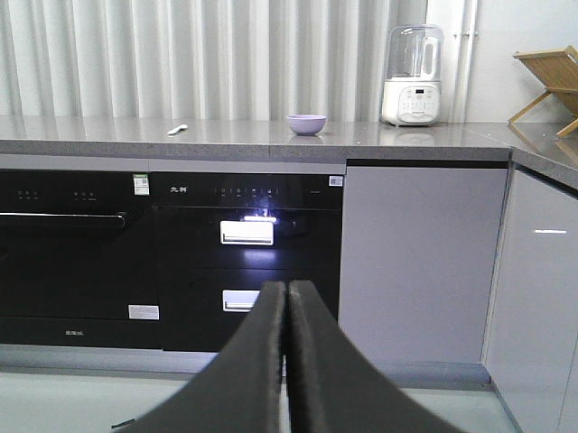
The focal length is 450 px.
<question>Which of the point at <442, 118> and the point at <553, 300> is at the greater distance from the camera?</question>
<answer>The point at <442, 118></answer>
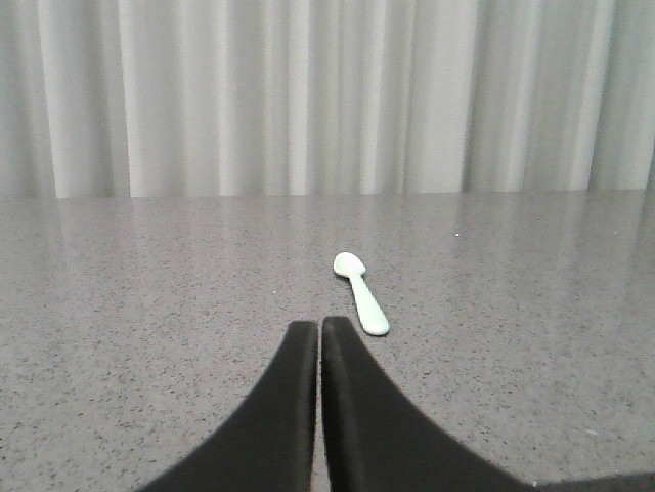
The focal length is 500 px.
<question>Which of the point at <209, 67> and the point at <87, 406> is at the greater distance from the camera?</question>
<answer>The point at <209, 67></answer>
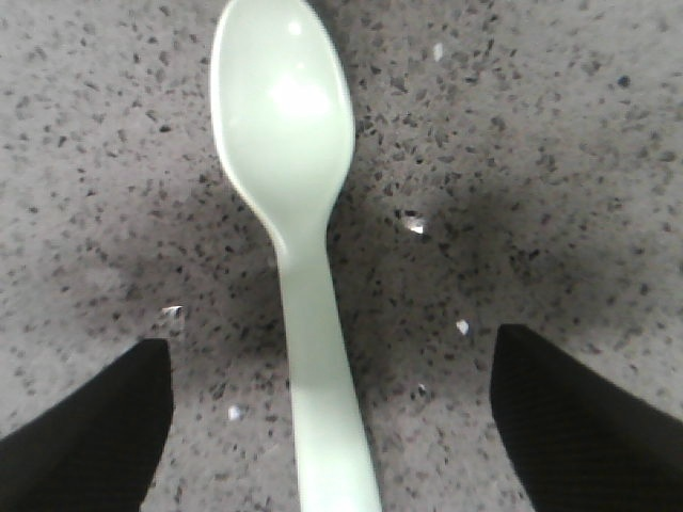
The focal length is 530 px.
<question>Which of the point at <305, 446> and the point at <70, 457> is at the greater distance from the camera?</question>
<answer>The point at <305, 446></answer>
